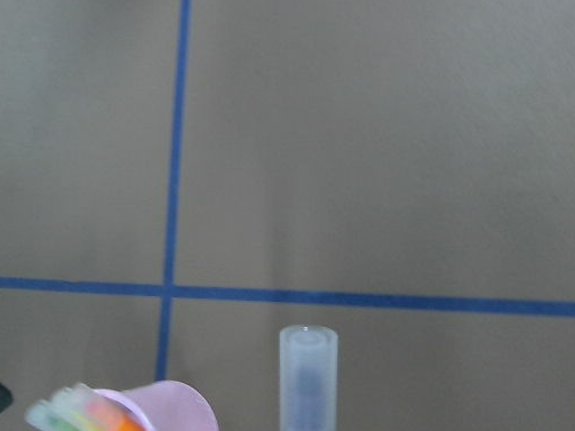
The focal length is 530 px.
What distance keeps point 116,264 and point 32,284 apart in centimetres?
8.6

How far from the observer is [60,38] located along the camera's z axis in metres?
0.497

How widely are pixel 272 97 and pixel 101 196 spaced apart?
0.174m

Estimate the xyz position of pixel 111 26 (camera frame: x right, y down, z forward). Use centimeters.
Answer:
(-16.6, -17.8, 48.3)

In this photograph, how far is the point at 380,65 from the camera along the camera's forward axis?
0.410m

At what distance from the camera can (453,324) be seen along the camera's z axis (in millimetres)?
370

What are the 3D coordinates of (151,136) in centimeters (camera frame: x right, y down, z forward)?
(-11.9, -6.9, 45.4)

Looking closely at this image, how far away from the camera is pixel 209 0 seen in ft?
1.505

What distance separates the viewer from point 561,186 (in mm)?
365

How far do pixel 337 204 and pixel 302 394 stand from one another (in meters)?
0.259

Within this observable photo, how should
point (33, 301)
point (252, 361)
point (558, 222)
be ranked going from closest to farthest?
point (558, 222) < point (252, 361) < point (33, 301)

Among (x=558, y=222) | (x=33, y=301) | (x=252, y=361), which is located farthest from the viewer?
(x=33, y=301)

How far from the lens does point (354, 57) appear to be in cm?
41.7

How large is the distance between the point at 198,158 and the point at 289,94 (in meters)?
0.093

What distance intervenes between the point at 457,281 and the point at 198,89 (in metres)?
0.260

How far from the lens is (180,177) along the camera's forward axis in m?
0.441

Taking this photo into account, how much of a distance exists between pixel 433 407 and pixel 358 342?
0.210 feet

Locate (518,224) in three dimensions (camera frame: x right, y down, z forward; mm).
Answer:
(157, 6, 369)

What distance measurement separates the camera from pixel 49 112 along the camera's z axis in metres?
0.487

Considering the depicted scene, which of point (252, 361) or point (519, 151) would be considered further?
point (252, 361)

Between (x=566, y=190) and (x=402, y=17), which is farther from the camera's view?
(x=402, y=17)

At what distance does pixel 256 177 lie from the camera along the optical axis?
42.3 cm

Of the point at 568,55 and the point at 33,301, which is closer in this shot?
the point at 568,55
